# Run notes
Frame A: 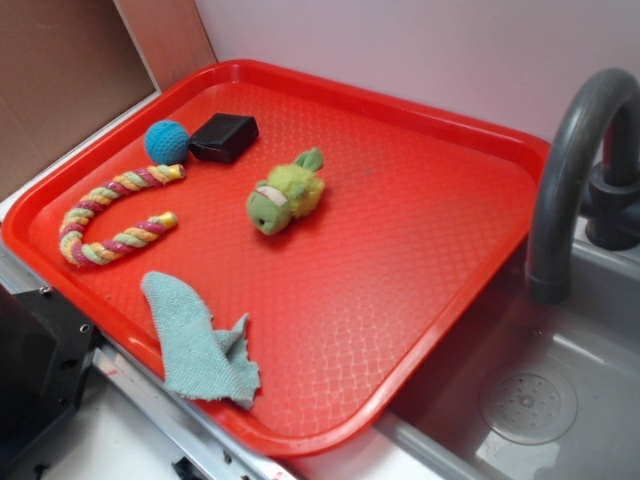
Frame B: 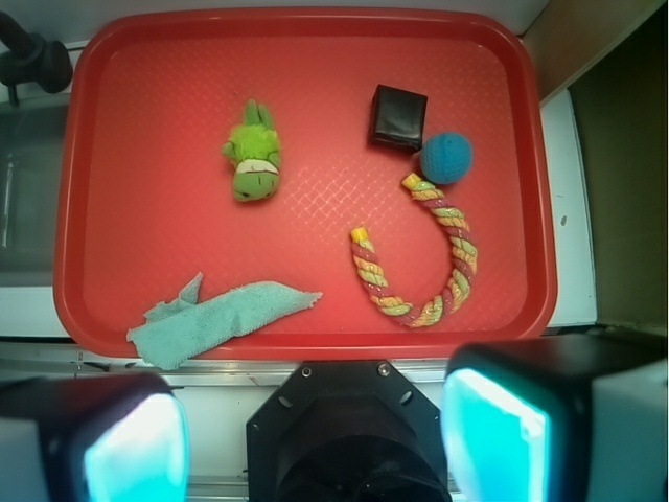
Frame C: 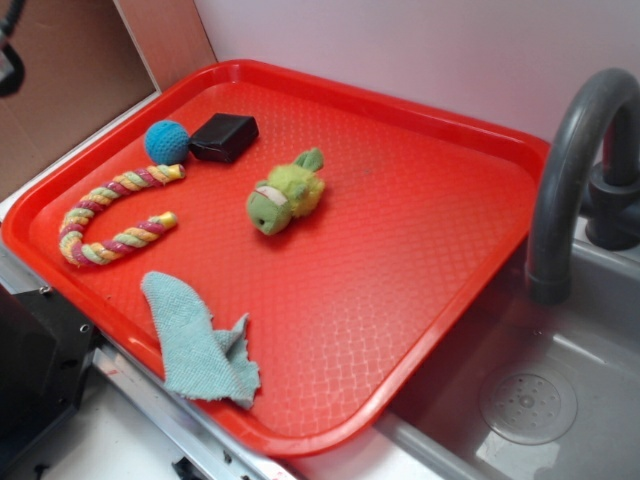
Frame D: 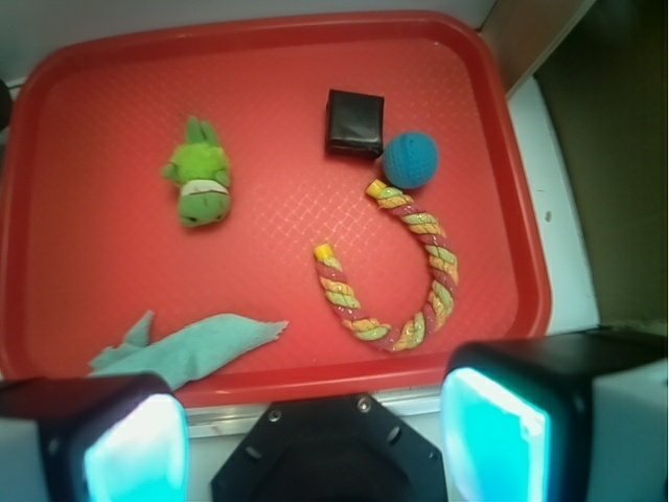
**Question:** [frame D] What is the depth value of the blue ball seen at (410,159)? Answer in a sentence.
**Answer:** Its depth is about 242 millimetres.

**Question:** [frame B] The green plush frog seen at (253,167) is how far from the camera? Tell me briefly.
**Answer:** 268 millimetres, roughly.

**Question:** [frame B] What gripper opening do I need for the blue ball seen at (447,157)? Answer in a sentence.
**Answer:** It's about 41 millimetres across.

